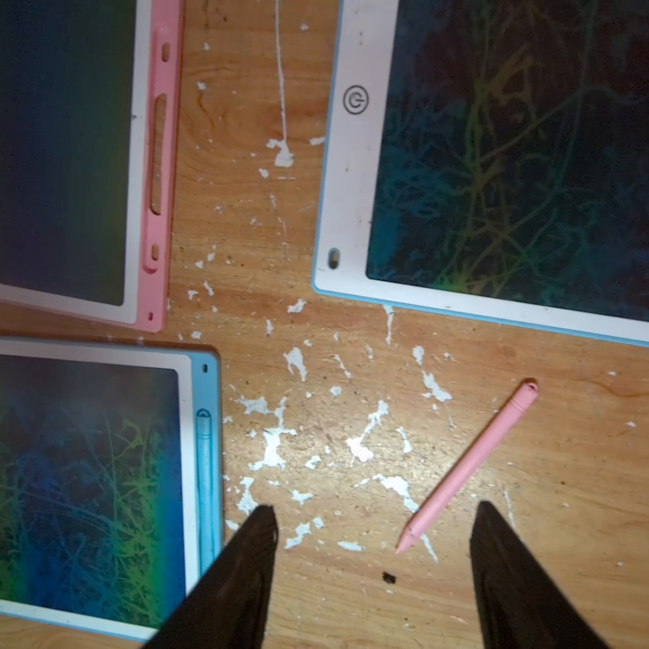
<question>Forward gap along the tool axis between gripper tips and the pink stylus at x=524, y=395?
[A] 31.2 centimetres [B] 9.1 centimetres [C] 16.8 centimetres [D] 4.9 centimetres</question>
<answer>B</answer>
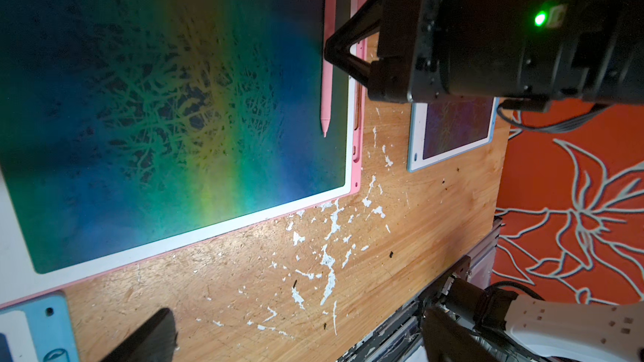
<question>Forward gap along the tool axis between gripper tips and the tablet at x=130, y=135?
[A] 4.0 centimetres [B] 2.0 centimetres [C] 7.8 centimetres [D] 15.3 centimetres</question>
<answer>C</answer>
